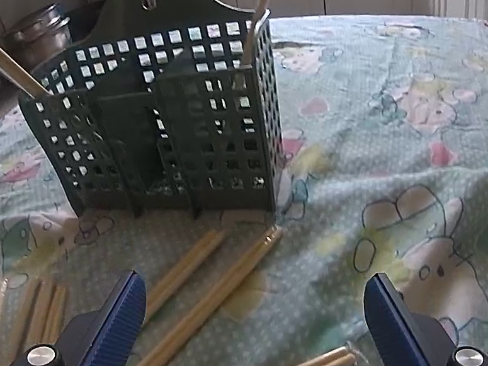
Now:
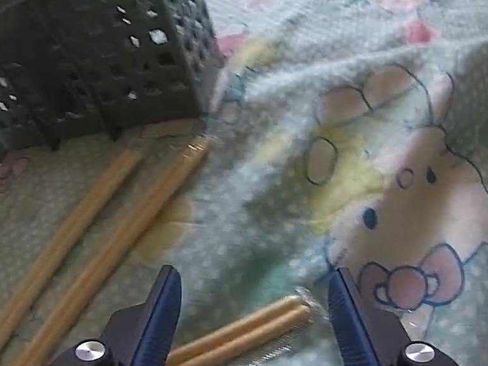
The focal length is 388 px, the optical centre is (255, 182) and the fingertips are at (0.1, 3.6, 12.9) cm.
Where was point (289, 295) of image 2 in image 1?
[341, 346]
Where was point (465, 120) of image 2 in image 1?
[469, 231]
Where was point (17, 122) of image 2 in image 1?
[105, 186]
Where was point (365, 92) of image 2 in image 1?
[398, 205]
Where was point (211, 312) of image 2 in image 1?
[287, 355]
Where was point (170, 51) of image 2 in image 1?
[259, 157]
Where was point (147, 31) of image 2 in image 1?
[239, 135]
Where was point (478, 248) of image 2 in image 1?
[469, 321]
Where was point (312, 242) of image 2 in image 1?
[356, 312]
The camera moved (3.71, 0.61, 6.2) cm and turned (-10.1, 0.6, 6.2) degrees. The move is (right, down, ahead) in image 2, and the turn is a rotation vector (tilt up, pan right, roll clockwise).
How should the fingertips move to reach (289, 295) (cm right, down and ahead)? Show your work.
In image 1: (341, 346)
Lens distortion: too large to triangulate
Estimated depth ≈ 13.2 cm
Right of the camera ≈ 1.2 cm
Down from the camera ≈ 4.0 cm
From the fingertips = (right, down, depth) − fingertips = (1.2, 4.0, 13.2) − (0.1, 3.6, 12.9) = (1.1, 0.4, 0.3) cm
Between the fingers? yes
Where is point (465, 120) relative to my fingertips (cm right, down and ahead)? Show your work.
In image 1: (469, 231)
Lens distortion: too large to triangulate
Estimated depth ≈ 15.0 cm
Right of the camera ≈ 9.2 cm
Down from the camera ≈ -2.7 cm
From the fingertips = (right, down, depth) − fingertips = (9.2, -2.7, 15.0) − (0.1, 3.6, 12.9) = (9.1, -6.3, 2.1) cm
Between the fingers? no
